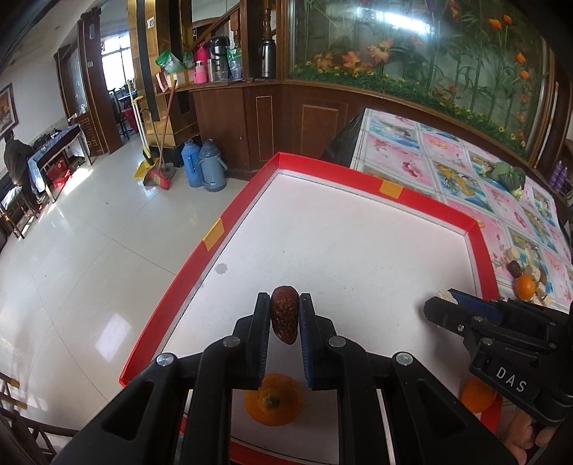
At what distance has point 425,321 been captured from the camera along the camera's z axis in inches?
5.60

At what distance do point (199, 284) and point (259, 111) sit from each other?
4.471 ft

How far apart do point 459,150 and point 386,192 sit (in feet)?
1.402

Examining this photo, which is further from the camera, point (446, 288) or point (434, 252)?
point (434, 252)

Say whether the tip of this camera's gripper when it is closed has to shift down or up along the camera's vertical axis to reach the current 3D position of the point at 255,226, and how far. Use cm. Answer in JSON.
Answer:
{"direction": "up", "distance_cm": 4.9}

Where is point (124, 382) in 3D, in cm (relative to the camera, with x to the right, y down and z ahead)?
(-9.2, 8.1, 8.3)

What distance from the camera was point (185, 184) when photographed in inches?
63.69

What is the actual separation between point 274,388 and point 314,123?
142.6cm

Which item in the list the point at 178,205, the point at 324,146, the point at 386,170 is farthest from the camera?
the point at 178,205

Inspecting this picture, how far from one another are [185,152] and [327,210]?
149.1 cm

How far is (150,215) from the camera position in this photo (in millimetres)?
1388

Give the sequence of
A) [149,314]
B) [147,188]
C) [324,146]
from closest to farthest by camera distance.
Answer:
[149,314] < [324,146] < [147,188]

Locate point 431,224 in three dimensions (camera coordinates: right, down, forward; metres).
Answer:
(0.173, -0.021, 0.218)

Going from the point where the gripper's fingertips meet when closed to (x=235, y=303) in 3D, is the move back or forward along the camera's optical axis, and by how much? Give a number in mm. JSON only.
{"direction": "forward", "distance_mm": 19}

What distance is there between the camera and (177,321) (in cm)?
13.5

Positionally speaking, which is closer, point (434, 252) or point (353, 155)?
point (434, 252)

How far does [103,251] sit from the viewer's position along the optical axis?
3.819 ft

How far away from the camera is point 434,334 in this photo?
13.5 centimetres

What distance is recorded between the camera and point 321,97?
1088 mm

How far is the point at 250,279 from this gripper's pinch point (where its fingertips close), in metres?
0.041

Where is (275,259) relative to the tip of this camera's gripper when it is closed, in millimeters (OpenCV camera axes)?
(-6, -21, 45)

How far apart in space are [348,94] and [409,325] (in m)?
1.285

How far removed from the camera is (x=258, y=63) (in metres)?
1.091

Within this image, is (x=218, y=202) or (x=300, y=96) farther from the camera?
(x=218, y=202)

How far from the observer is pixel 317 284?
16.2cm

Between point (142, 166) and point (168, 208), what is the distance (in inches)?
32.36

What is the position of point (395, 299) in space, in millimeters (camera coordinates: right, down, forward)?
(88, 45, 155)
